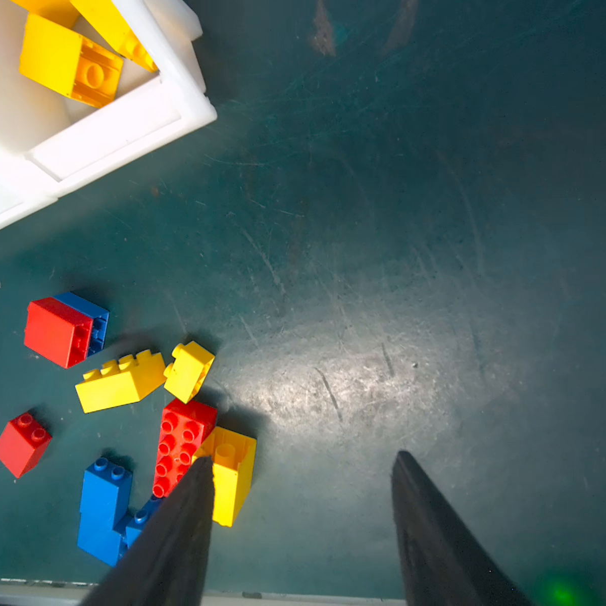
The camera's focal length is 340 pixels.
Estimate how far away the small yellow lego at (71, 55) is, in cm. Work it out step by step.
Real size ≈ 3.1 cm
Endpoints: (55, 90), (81, 35)
Size in the image = √((81 - 55)² + (90 - 35)²) = 61 px
Depth = focal length × real size / size in the image = 340 × 3.1 / 61 = 17.3 cm
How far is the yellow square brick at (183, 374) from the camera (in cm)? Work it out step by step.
Real size ≈ 3.6 cm
Endpoints: (173, 395), (199, 345)
Size in the image = √((199 - 173)² + (395 - 345)²) = 56 px
Depth = focal length × real size / size in the image = 340 × 3.6 / 56 = 21.9 cm
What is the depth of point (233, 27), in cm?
19.7
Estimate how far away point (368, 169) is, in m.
0.19
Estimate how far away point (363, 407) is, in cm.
21.4
